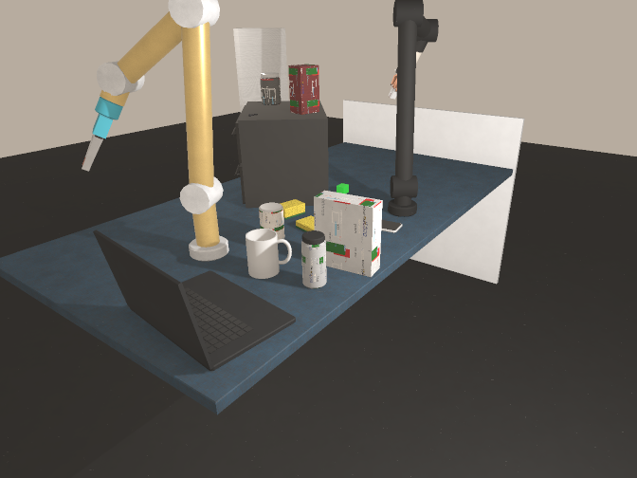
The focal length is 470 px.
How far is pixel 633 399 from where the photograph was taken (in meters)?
1.636

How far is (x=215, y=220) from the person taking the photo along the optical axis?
1.347m

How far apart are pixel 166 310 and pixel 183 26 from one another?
25.80 inches

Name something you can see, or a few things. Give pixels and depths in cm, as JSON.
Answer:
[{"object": "mug", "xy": [264, 253], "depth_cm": 122.4}, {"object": "box", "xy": [350, 230], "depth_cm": 122.4}, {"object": "jar", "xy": [270, 88], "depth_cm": 186.1}, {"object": "can", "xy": [272, 218], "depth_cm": 141.6}]

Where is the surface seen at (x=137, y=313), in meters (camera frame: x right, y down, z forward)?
(-0.417, 0.172, 1.101)

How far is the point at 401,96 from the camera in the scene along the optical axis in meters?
1.541

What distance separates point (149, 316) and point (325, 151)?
0.882 m

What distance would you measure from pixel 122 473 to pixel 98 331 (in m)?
0.634

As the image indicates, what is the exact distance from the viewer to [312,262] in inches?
45.74

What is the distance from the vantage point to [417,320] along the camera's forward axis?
2120 millimetres

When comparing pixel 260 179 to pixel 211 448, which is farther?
pixel 260 179

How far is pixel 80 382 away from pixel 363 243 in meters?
1.292

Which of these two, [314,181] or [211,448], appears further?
[314,181]

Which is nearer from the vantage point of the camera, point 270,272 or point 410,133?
point 270,272

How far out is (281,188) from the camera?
5.617 ft

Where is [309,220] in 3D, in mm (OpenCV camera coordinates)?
(-29, -61, 1552)

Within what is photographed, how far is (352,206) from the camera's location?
1193 millimetres

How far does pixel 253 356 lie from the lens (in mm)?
963
